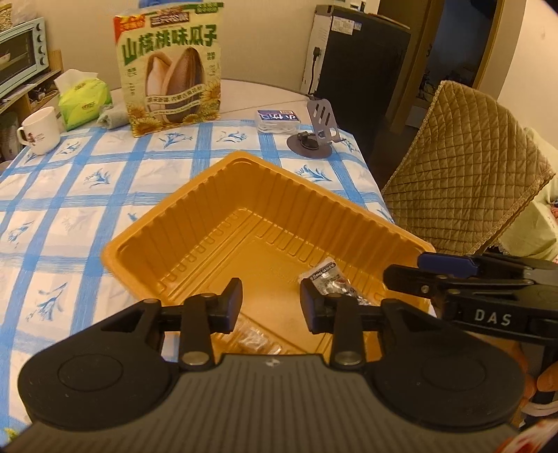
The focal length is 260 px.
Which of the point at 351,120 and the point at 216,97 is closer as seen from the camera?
the point at 216,97

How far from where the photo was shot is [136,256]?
222mm

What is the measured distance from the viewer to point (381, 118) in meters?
0.893

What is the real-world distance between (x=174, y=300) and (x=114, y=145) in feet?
1.168

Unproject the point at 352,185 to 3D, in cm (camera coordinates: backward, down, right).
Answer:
(-41.5, -5.8, 13.1)

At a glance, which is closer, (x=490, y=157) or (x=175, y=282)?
(x=175, y=282)

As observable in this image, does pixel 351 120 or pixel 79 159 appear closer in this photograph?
pixel 79 159

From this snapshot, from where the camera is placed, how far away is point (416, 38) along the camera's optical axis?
174.0 centimetres

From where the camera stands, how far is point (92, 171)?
365 millimetres

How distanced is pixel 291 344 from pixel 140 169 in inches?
13.50

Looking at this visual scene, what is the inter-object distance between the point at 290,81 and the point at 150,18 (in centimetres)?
88.7

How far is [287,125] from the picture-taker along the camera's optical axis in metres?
0.494

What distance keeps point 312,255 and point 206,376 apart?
0.263m

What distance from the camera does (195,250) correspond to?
29.1 centimetres

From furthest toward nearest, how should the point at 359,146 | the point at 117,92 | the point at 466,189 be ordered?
the point at 359,146, the point at 117,92, the point at 466,189

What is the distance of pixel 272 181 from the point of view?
1.026 ft

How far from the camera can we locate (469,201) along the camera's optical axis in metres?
0.555

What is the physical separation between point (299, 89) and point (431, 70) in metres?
3.258

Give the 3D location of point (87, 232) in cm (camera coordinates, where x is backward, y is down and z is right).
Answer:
(-28.2, 1.6, -24.5)

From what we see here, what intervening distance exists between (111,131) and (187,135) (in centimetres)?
18.2

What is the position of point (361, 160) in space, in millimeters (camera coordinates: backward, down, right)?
(-501, -123, 180)

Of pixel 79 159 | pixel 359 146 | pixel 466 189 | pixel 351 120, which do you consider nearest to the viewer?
pixel 79 159

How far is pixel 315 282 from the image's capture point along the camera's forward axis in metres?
0.259
